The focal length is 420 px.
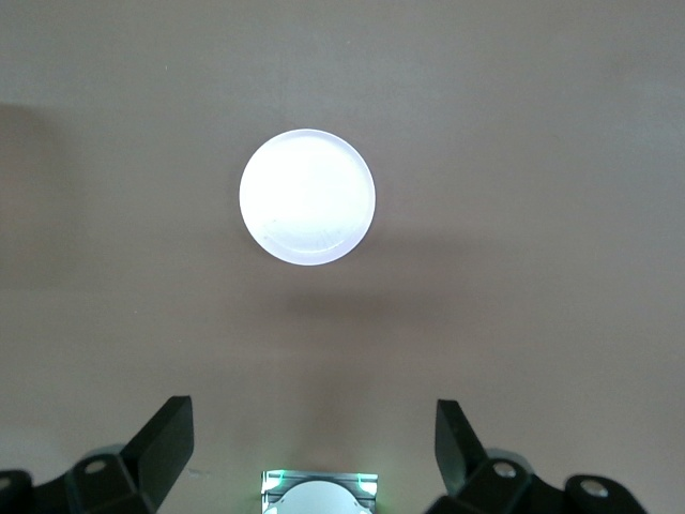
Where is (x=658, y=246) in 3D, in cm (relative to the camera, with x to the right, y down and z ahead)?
(45.9, -1.8, 60.0)

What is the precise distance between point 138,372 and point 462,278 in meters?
0.522

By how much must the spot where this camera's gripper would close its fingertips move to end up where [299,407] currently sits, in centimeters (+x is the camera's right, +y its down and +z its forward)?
(-6.3, 17.9, 50.2)

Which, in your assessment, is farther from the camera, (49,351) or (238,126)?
(49,351)

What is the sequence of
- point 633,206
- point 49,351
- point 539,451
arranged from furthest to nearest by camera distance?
point 539,451 > point 49,351 > point 633,206

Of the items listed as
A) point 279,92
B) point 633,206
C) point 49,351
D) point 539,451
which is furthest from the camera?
point 539,451

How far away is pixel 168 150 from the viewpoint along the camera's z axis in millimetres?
564

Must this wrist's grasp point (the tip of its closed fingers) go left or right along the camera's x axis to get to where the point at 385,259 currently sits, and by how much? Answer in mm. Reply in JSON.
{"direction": "right", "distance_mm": 70}

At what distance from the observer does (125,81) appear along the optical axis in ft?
1.775

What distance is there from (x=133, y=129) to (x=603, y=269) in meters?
0.697

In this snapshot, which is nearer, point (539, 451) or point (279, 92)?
point (279, 92)

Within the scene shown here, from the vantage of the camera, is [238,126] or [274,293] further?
[274,293]

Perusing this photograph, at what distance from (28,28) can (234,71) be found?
26.4cm

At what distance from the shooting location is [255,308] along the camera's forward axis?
0.623 metres

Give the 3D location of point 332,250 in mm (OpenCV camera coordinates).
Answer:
(-18, -13, 587)

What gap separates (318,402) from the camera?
0.663 meters

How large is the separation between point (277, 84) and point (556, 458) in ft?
2.416

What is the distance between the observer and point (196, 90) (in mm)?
544

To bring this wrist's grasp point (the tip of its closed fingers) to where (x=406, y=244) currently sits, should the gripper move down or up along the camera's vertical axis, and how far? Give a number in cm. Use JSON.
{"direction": "up", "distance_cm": 8.0}

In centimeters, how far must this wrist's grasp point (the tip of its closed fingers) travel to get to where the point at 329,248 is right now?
43.1

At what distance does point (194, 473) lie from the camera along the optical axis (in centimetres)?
69.8

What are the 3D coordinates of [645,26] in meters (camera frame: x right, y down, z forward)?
(0.385, -0.298, 0.527)

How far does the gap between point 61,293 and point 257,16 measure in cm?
48.6

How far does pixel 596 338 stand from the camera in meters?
0.637

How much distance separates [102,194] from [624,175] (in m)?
0.732

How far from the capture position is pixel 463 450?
115mm

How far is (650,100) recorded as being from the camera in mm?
549
